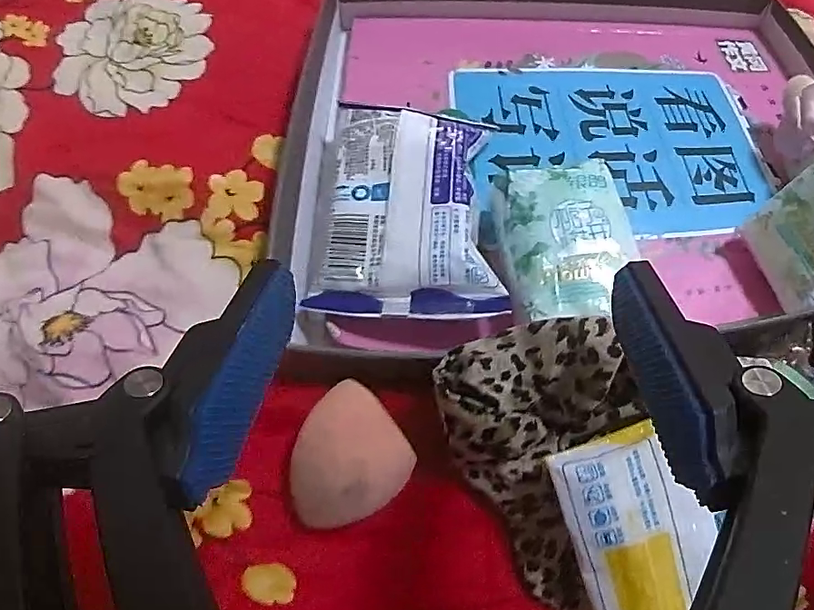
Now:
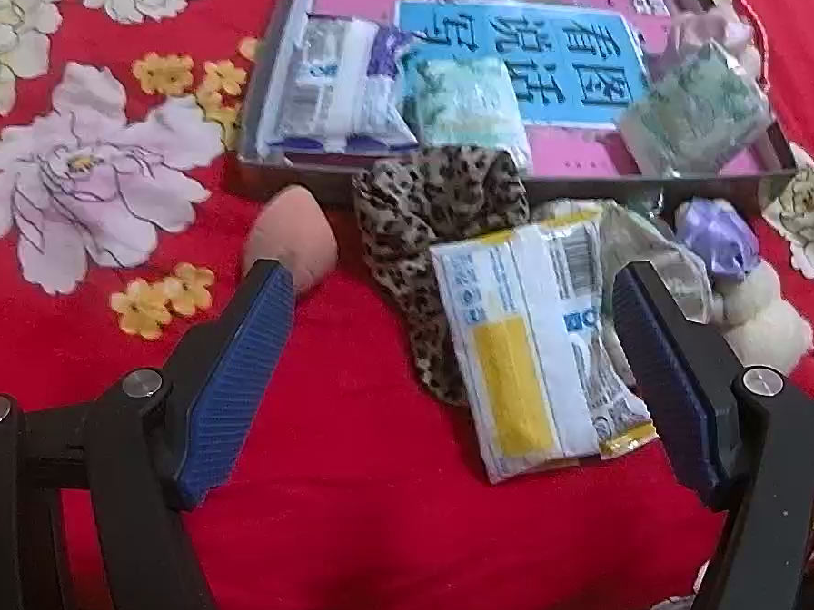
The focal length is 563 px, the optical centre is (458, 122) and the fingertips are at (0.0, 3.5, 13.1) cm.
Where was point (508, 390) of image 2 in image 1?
[647, 609]
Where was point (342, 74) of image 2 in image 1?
[397, 199]
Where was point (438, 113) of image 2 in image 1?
[535, 254]
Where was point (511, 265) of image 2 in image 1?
[654, 473]
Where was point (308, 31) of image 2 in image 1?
[342, 128]
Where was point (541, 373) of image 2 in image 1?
[686, 587]
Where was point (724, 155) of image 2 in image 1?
out of view
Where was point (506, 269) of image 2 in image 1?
[648, 479]
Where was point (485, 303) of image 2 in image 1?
[623, 523]
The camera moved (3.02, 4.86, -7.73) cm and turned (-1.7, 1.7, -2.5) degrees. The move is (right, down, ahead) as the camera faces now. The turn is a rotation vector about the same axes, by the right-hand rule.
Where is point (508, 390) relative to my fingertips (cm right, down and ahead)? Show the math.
Same point in image 1: (647, 609)
Lens distortion: too large to triangulate
Depth ~ 20.4 cm
Right of the camera ~ 2.0 cm
Down from the camera ~ 10.6 cm
From the fingertips = (right, down, depth) - fingertips = (2.0, 10.6, 20.4) - (0.0, 3.5, 13.1) = (2.0, 7.1, 7.3) cm
Between the fingers? no
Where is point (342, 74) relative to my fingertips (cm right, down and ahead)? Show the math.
Same point in image 1: (397, 199)
Lens distortion: small
With the camera's turn undone = (397, 199) rotated by (1.7, -1.7, 2.5) degrees = (377, 179)
Shift in y = 179 - 74 = 105 px
Pixels from centre = 179 - 122 = 57 px
Depth = (focal length * move down - pixels from centre * move ahead) / shift = (563 * 4.86 - 57 * (-7.73)) / 105 = (2736.18 - (-440.61)) / 105 = 3176.79 / 105 = 30.3 cm
Right of the camera = (x - centre x) * depth / focal length = (342 - 458) * 30.3 / 563 = -6.2 cm
Down from the camera = (y - centre y) * depth / focal length = (74 - 122) * 30.3 / 563 = -2.6 cm
From the fingertips = (right, down, depth) - fingertips = (-6.2, -2.6, 30.3) - (0.0, 3.5, 13.1) = (-6.2, -6.1, 17.2) cm
Between the fingers? no
